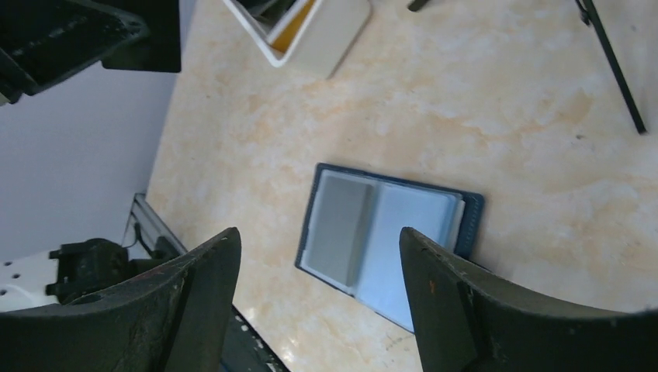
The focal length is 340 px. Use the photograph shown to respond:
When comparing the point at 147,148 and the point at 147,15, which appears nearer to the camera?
the point at 147,15

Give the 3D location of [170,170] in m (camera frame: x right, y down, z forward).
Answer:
(-0.295, -0.034, 0.620)

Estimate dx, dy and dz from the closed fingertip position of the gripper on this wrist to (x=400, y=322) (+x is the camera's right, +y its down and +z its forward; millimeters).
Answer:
(54, 74, 84)

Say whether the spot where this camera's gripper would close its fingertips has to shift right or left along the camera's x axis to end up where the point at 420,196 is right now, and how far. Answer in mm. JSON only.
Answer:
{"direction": "right", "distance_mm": 68}

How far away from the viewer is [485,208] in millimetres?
217

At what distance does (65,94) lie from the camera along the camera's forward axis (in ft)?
1.97

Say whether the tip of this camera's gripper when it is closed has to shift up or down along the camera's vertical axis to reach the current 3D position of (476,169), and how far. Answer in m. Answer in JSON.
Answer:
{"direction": "up", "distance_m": 0.033}

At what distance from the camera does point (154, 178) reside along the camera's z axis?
67.3 centimetres

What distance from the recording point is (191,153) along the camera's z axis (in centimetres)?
56.2

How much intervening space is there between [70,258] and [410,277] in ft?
1.50

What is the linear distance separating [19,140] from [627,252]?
2.675 feet

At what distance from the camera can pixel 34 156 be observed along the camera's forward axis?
0.60 meters

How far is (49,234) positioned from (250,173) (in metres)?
0.52

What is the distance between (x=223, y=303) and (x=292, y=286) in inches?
8.81

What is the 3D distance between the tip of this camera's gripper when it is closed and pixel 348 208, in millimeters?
136

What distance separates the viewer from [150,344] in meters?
0.07

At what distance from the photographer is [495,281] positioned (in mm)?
87

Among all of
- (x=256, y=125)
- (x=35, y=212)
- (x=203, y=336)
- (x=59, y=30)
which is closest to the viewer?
(x=203, y=336)

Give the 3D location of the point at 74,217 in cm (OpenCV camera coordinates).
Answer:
(-51.6, 5.9, 67.3)

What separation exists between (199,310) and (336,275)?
0.636 ft

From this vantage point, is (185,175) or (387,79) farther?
(185,175)

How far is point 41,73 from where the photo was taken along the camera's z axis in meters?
0.21

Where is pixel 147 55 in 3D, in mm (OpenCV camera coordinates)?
(-135, -98, 246)

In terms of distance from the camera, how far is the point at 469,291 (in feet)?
0.26

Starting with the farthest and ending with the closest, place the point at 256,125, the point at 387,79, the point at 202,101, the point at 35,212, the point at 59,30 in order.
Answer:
1. the point at 35,212
2. the point at 202,101
3. the point at 256,125
4. the point at 387,79
5. the point at 59,30

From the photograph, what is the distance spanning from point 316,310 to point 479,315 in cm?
25.5

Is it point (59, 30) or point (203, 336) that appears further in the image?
point (59, 30)
